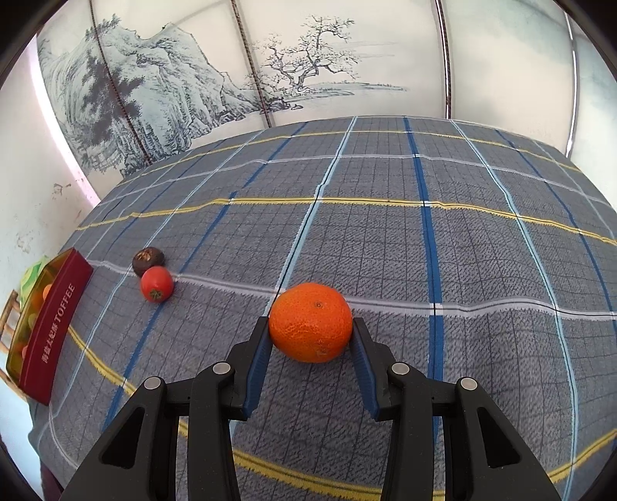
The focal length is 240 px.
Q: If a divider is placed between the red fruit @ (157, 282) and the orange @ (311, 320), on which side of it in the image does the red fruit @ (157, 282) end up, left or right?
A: left
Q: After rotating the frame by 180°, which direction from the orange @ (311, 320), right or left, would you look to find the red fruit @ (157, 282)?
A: right
